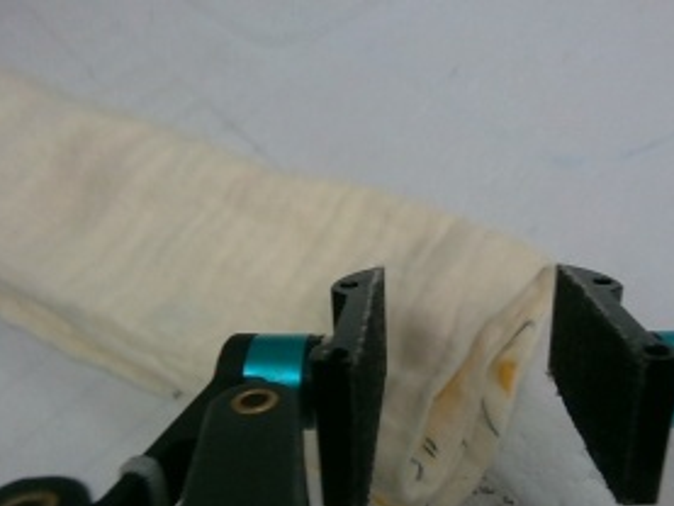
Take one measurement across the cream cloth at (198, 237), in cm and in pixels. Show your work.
Actual size ~ 6.8 cm
Opposite edges: (145, 385), (229, 154)
Size in pixels = sqrt((229 - 145)**2 + (385 - 154)**2) = 246 px
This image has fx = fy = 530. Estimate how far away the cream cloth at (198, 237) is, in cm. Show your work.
Depth = focal length * actual size / size in pixels = 530 * 6.8 / 246 = 14.7 cm
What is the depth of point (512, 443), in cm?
12.2
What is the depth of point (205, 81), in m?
0.205
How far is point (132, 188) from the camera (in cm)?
15.0
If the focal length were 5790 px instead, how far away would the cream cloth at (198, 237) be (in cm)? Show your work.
Depth = focal length * actual size / size in pixels = 5790 * 6.8 / 246 = 160.0 cm
